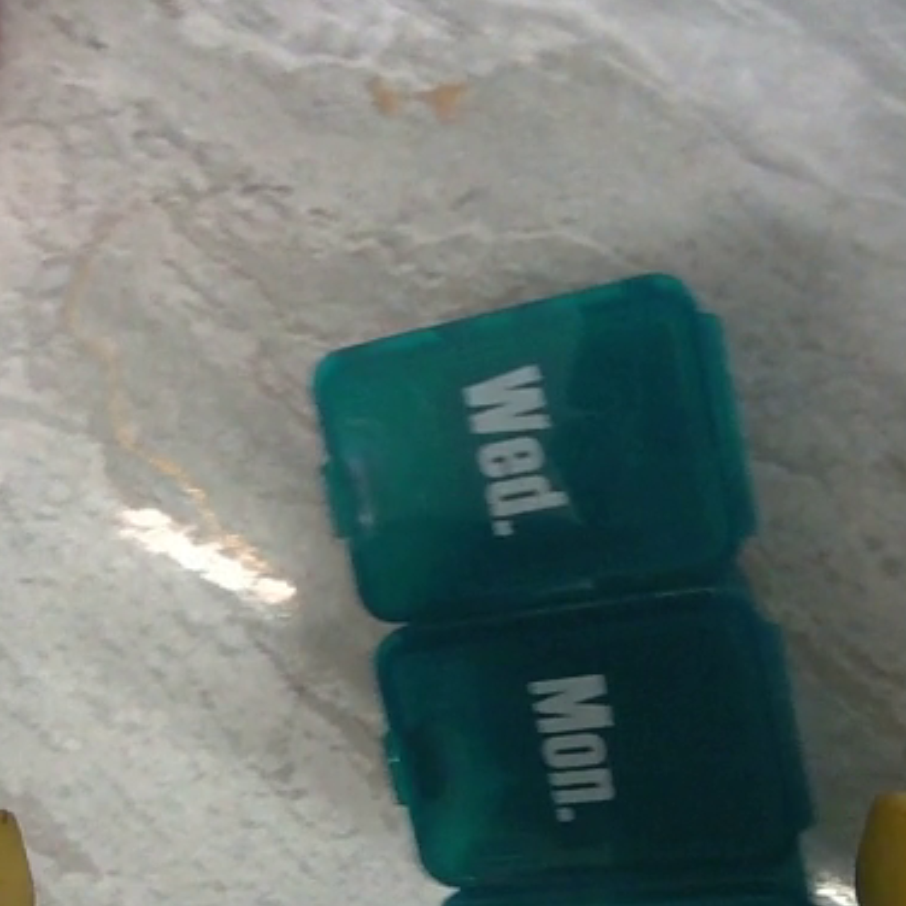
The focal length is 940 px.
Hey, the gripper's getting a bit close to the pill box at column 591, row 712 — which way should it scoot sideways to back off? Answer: left
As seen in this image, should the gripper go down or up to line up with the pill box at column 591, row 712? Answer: up
